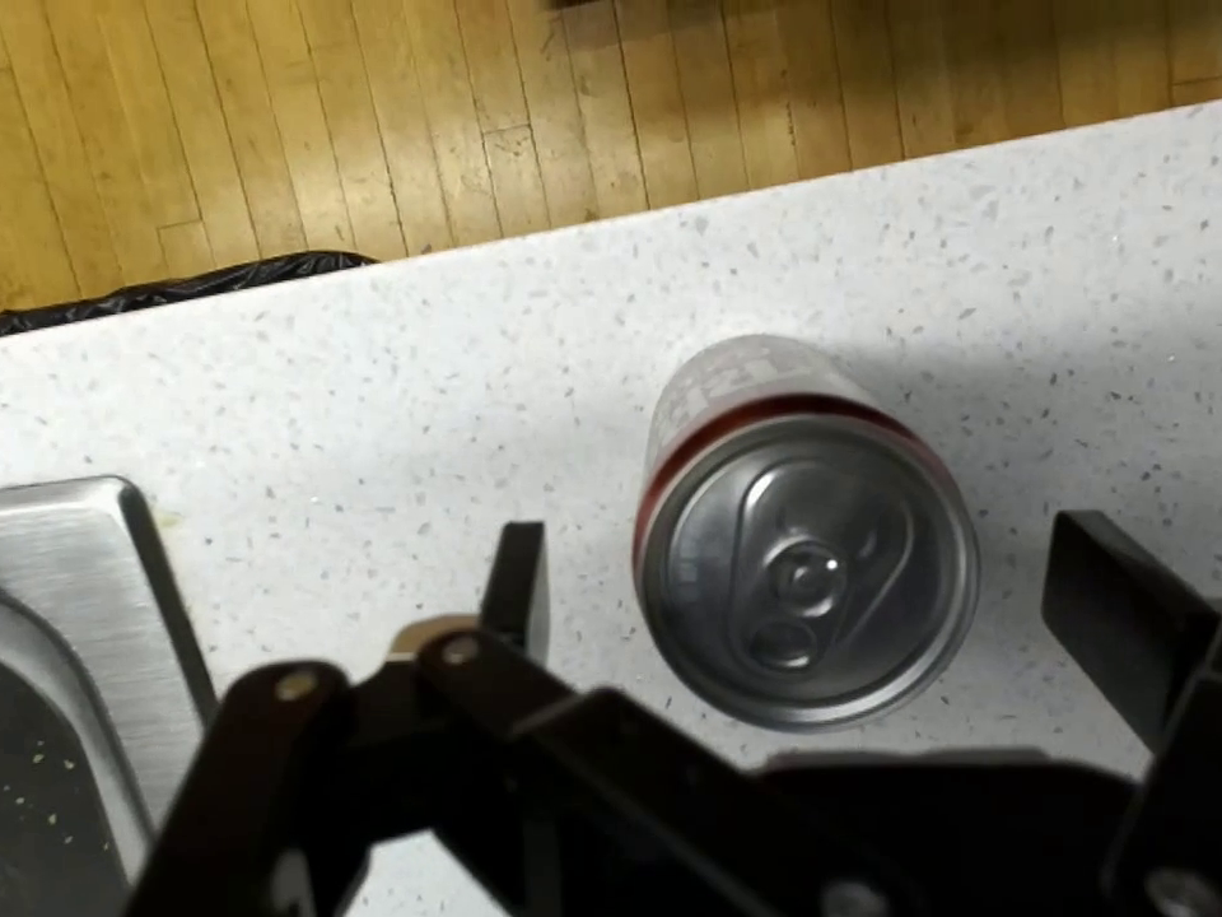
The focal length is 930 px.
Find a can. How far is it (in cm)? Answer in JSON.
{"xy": [803, 539], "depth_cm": 15.8}
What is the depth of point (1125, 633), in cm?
13.7
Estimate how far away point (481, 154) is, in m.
1.05
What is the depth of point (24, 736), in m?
0.28
